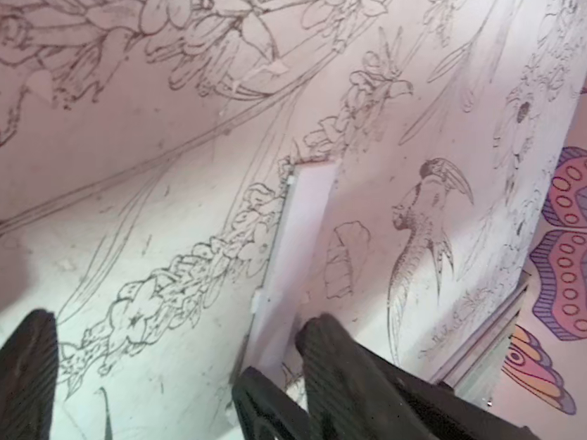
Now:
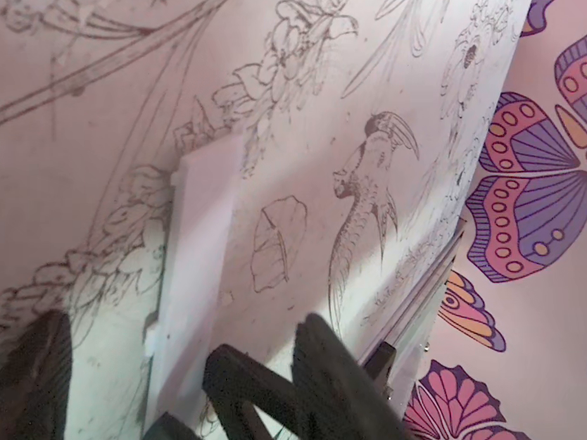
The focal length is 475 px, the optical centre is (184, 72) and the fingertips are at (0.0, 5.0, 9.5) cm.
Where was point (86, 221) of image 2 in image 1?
[222, 218]
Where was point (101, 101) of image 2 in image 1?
[239, 139]
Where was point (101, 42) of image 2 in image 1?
[242, 102]
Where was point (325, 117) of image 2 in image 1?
[385, 159]
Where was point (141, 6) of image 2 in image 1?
[265, 79]
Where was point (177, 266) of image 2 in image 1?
[274, 262]
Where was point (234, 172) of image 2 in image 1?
[316, 196]
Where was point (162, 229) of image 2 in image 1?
[266, 231]
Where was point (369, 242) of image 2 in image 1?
[425, 275]
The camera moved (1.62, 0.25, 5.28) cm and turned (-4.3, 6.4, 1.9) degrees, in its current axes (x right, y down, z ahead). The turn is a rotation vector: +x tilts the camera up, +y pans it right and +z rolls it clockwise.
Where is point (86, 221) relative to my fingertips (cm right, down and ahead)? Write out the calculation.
Same point in image 1: (222, 218)
Lens distortion: small
Corrected for the turn = (222, 218) rotated by (4.3, -6.4, -1.9) degrees = (173, 179)
Shift in x = 173 - 86 = 87 px
Pixels from centre = 173 - 184 = -11 px
Depth = (focal length * move right - pixels from centre * move ahead) / shift = (475 * 1.62 - (-11) * 5.28) / 87 = (769.5 - (-58.08)) / 87 = 827.58 / 87 = 9.5 cm
Right of the camera ~ -2.0 cm
Down from the camera ~ 2.8 cm
From the fingertips = (right, down, depth) - fingertips = (-2.0, 2.8, 9.5) - (0.0, 5.0, 9.5) = (-2.0, -2.2, 0.0) cm
If I closed now, would that point be between the fingertips? no
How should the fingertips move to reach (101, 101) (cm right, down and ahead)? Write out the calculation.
Same point in image 1: (239, 139)
Lens distortion: small
Corrected for the turn = (239, 139) rotated by (4.3, -6.4, -1.9) degrees = (187, 102)
Shift in x = 187 - 101 = 86 px
Pixels from centre = 187 - 184 = 3 px
Depth = (focal length * move right - pixels from centre * move ahead) / shift = (475 * 1.62 - 3 * 5.28) / 86 = (769.5 - 15.84) / 86 = 753.66 / 86 = 8.8 cm
Right of the camera = (x - centre x) * depth / focal length = (101 - 184) * 8.8 / 475 = -1.5 cm
Down from the camera = (y - centre y) * depth / focal length = (101 - 72) * 8.8 / 475 = 0.5 cm
From the fingertips = (right, down, depth) - fingertips = (-1.5, 0.5, 8.8) - (0.0, 5.0, 9.5) = (-1.5, -4.5, -0.7) cm
If I closed now, would that point be between the fingertips? no
